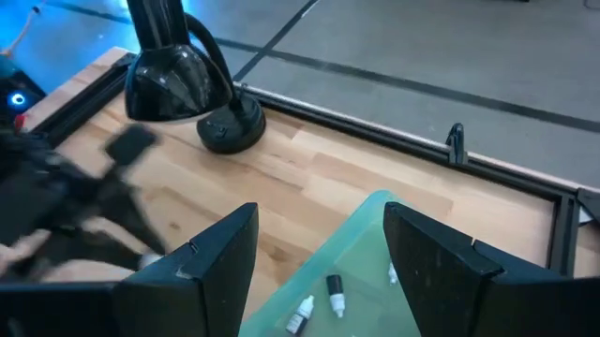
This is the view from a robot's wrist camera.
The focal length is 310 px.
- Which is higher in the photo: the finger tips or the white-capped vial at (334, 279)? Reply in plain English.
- In the photo, the finger tips appear higher than the white-capped vial at (334, 279).
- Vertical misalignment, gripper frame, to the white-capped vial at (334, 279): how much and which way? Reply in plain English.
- Shift 8.5 inches down to line up.
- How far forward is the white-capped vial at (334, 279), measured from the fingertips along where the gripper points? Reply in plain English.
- I'd say 8.6 inches.
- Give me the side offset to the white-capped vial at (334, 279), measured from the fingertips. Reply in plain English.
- Looks like 1.4 inches right.
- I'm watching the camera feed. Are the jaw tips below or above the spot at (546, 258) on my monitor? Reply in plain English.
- The jaw tips appear above the spot at (546, 258) in the photo.
